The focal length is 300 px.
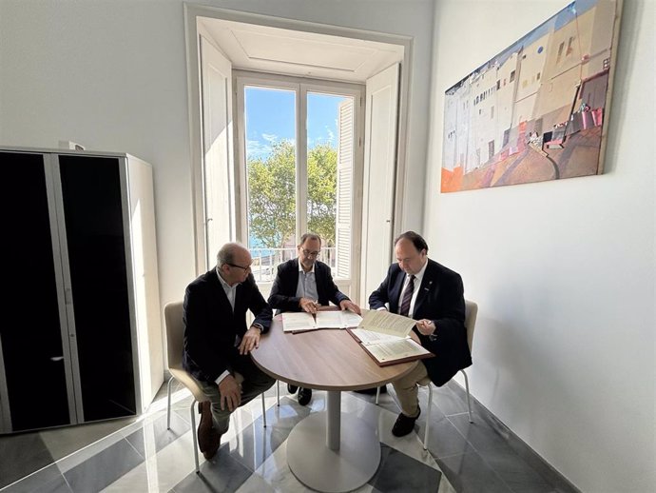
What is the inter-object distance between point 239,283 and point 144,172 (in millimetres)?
1078

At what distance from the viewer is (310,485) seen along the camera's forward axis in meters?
1.42

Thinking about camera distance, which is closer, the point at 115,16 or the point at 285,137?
the point at 115,16

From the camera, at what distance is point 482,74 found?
1.87 metres

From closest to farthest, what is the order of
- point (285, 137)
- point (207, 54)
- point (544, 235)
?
point (544, 235) → point (207, 54) → point (285, 137)

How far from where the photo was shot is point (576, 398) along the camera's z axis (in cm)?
138

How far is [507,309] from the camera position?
5.79ft

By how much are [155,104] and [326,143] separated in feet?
5.05

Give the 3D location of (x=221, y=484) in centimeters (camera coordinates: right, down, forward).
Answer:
(-53, 117, 146)

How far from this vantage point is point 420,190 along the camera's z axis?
8.57ft

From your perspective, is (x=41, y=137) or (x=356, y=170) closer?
(x=41, y=137)

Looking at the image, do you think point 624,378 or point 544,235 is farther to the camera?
point 544,235

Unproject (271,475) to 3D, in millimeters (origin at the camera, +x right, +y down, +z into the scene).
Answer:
(-286, 1158, 1500)

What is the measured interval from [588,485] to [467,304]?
0.93 metres

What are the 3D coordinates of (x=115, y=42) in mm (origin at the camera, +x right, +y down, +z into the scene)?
(-1422, -1365, 1982)

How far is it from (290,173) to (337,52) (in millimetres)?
1108

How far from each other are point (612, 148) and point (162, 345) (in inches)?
113

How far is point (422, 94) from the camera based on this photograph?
2494 millimetres

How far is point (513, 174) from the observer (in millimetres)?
1646

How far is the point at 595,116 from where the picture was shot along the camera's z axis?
1230mm

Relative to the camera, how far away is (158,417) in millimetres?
1918

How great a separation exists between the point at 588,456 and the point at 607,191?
118cm

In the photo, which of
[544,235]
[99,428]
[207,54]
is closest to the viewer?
[544,235]
